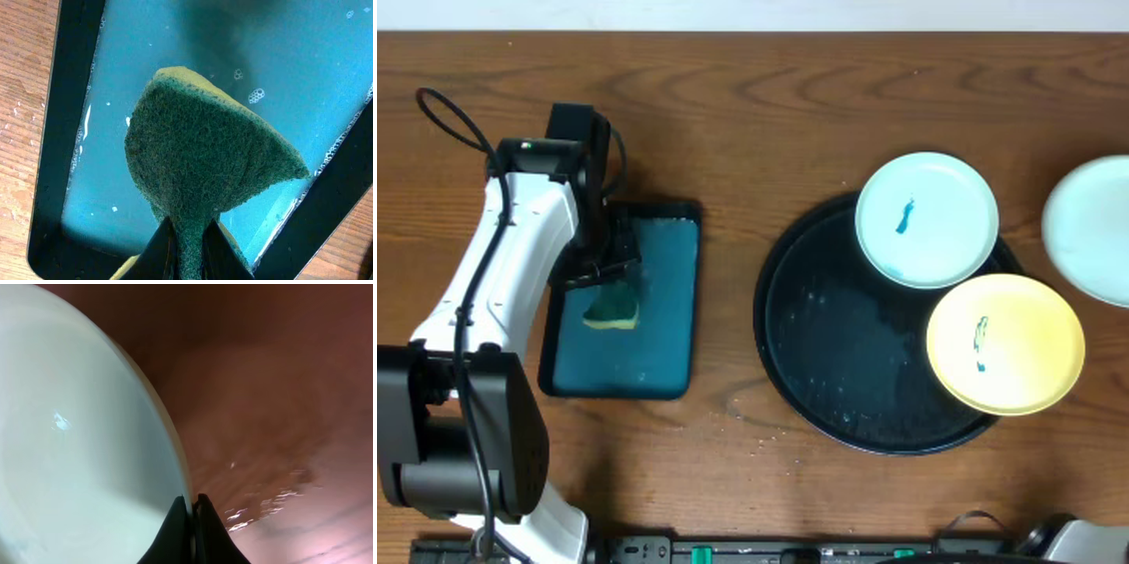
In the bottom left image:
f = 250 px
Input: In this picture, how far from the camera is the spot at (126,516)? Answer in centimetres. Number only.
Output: 10.1
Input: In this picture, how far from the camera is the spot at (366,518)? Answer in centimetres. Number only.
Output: 21.0
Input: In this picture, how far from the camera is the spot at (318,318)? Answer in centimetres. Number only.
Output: 20.5
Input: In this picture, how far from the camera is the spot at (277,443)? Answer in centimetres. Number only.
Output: 22.3
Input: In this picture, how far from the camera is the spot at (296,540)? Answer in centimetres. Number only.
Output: 22.8
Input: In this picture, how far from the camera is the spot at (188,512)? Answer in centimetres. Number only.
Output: 8.1
